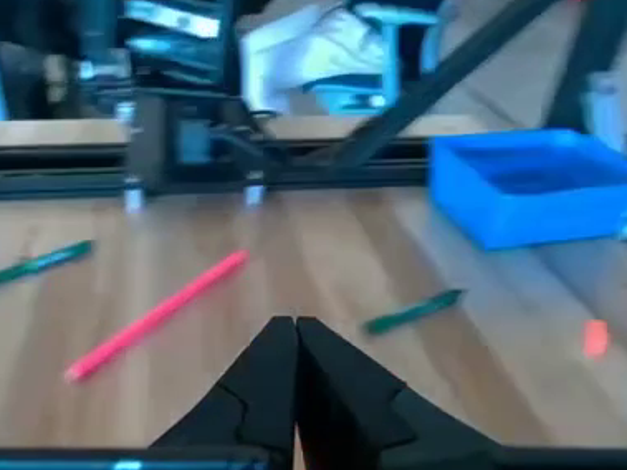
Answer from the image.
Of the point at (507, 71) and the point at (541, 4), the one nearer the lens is the point at (541, 4).
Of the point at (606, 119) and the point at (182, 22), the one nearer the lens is the point at (182, 22).
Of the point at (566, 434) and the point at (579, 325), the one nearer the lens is the point at (566, 434).
